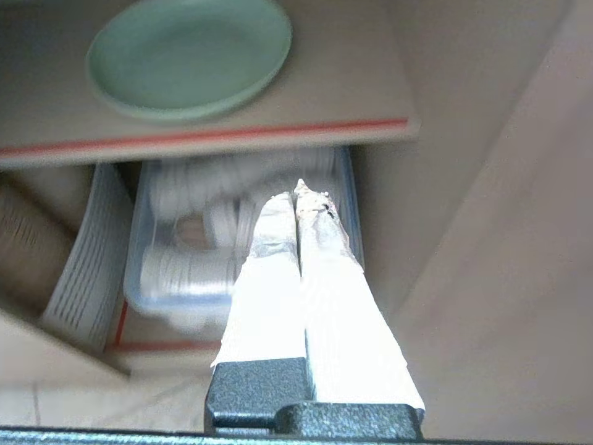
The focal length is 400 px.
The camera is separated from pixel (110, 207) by 26.9 inches.
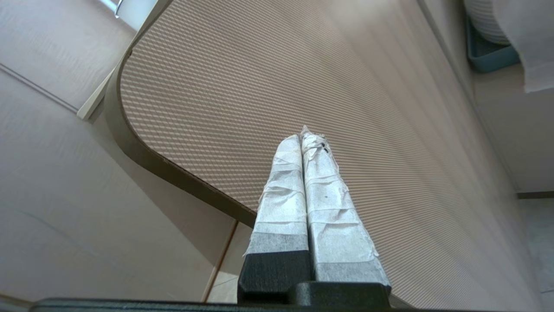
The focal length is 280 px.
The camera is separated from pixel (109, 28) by 50.2 inches.
